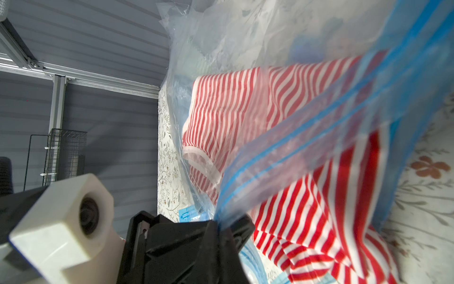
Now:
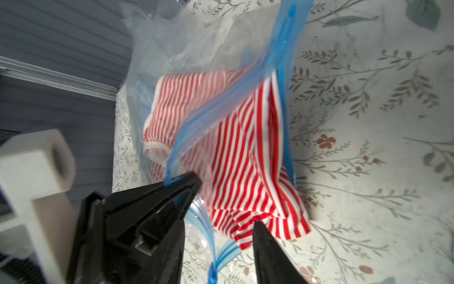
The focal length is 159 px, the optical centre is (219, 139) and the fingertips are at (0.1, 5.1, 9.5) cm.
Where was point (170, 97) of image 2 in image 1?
[207, 100]
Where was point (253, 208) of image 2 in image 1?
[310, 244]
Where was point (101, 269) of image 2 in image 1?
out of view
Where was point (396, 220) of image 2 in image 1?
out of view
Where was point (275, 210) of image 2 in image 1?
[345, 259]
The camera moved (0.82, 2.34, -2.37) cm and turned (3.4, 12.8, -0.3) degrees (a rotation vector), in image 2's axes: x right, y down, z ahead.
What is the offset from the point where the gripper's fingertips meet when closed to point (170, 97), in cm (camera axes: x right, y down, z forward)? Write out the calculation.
Match in image 1: (207, 100)
Lens distortion: small
Corrected for the turn = (207, 100) rotated by (-3.4, -12.8, 0.3) degrees = (171, 108)
Parallax in y = 108 − 97 = 11 px
Pixels from centre = 108 − 139 = -31 px
Depth = (focal length × move down − pixels from centre × move ahead) ÷ parallax = (159 × 2.34 − (-31) × (-2.37)) ÷ 11 = (372.06 − 73.47) ÷ 11 = 298.59 ÷ 11 = 27.1 cm
Right of the camera ≈ -8.4 cm
Down from the camera ≈ -6.7 cm
Offset = (right, down, depth) − fingertips = (-8.4, -6.7, 27.1) − (0.1, 5.1, 9.5) = (-8.5, -11.8, 17.6) cm
Between the fingers? no
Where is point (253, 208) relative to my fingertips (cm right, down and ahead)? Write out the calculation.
Match in image 1: (310, 244)
Lens distortion: small
Corrected for the turn = (310, 244) rotated by (-3.4, -12.8, 0.3) degrees = (270, 248)
Parallax in y = 248 − 208 = 40 px
Pixels from centre = 248 − 139 = 109 px
Depth = (focal length × move down − pixels from centre × move ahead) ÷ parallax = (159 × 2.34 − 109 × (-2.37)) ÷ 40 = (372.06 − (-258.33)) ÷ 40 = 630.39 ÷ 40 = 15.8 cm
Right of the camera ≈ 3.3 cm
Down from the camera ≈ 6.3 cm
Offset = (right, down, depth) − fingertips = (3.3, 6.3, 15.8) − (0.1, 5.1, 9.5) = (3.2, 1.2, 6.3) cm
Between the fingers? no
